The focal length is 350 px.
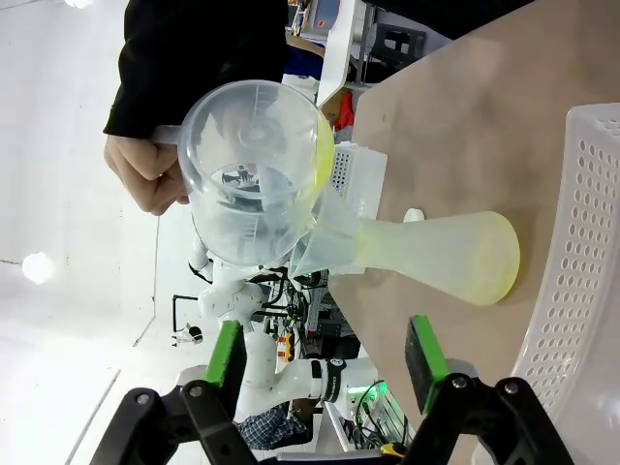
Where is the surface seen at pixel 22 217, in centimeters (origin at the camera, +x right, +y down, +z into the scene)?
(-378.5, -27.4, 345.7)

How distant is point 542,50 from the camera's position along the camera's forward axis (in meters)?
0.28

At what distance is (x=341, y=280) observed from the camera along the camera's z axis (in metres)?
0.94

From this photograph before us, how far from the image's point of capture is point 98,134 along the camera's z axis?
3538 millimetres

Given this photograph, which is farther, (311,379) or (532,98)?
(311,379)

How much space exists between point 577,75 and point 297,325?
205.8 cm

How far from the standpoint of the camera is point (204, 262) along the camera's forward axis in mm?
1935

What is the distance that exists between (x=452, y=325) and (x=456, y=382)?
36.2cm

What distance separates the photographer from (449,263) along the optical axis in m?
0.31

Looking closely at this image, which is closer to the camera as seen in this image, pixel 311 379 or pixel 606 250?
pixel 606 250

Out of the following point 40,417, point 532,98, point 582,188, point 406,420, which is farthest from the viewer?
point 40,417

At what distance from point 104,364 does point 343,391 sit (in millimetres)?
3417

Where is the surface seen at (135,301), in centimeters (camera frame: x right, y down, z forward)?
(-228.8, 81.9, 409.1)

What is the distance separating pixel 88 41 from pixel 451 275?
4812 millimetres

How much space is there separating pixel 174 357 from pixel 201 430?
4.17m

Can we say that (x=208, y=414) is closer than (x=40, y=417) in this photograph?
Yes

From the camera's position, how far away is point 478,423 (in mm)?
87

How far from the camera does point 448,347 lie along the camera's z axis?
422 millimetres

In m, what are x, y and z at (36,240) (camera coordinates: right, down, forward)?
(-3.608, 0.030, 3.577)

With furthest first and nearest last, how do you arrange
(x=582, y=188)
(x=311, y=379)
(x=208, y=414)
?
(x=311, y=379) > (x=582, y=188) > (x=208, y=414)

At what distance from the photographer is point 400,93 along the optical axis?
2.199 ft

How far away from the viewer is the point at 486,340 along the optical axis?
35.0cm

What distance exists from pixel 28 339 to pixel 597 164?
460.4 cm
